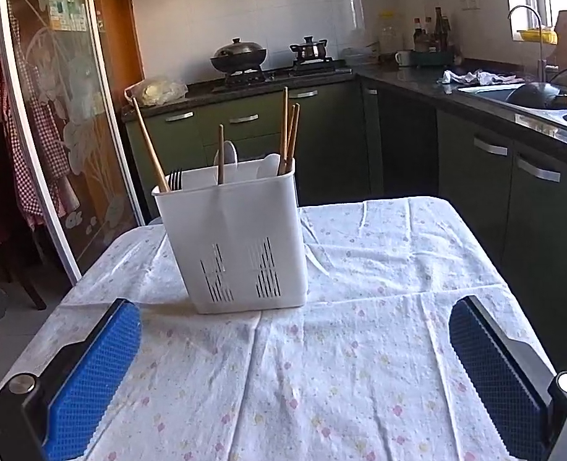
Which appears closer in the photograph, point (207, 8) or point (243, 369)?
point (243, 369)

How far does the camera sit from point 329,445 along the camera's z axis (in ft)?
0.87

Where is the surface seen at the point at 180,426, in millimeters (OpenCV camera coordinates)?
(-92, 176, 301)

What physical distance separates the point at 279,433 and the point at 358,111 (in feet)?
6.24

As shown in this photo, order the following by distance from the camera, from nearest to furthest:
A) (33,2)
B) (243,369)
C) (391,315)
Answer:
1. (243,369)
2. (391,315)
3. (33,2)

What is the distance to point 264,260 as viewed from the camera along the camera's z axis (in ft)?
1.31

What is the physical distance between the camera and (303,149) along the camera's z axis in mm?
2041

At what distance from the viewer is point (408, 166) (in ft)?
4.77

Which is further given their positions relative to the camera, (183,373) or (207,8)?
(207,8)

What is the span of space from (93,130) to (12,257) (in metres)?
0.82

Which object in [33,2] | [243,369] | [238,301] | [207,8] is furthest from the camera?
[207,8]

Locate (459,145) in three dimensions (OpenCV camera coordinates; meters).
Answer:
(0.497, -0.235, 0.978)

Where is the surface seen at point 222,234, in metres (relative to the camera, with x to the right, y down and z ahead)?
(-0.062, 0.005, 0.385)

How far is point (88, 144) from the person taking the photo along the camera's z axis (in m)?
1.52

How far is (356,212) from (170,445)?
45.3cm

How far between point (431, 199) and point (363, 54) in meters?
1.96

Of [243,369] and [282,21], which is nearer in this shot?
[243,369]

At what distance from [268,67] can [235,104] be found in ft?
2.02

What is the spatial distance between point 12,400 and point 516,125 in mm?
859

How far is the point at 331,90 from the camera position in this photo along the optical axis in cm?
189.3

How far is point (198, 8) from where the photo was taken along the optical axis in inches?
83.28

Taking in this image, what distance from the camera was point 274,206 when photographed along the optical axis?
1.204 feet

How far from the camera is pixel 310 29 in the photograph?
7.351ft
